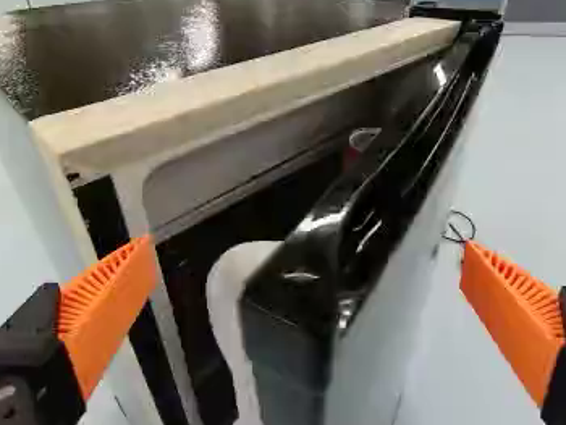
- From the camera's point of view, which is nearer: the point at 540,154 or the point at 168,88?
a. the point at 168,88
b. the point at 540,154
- a
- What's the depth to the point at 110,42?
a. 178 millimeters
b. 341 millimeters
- b
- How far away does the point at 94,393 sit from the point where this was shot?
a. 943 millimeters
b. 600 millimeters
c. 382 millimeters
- a
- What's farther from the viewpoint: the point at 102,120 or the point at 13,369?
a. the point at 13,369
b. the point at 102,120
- b
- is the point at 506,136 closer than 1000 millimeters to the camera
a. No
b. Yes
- a
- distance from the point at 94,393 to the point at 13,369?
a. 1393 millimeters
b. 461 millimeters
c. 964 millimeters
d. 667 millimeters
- c
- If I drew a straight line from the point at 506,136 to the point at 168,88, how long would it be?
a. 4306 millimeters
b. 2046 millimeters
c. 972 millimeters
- b
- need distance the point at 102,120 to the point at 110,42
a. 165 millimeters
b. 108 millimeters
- a
